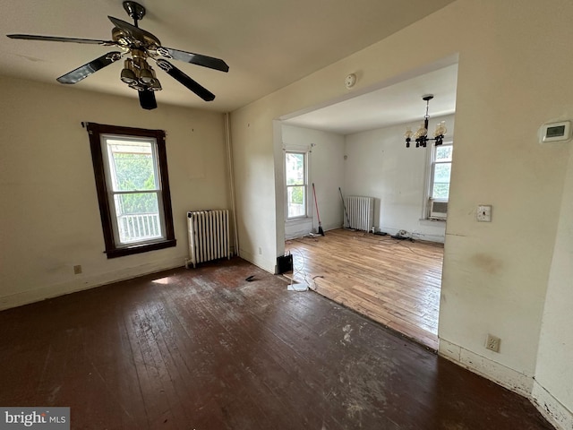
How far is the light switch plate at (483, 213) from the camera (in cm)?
152.7
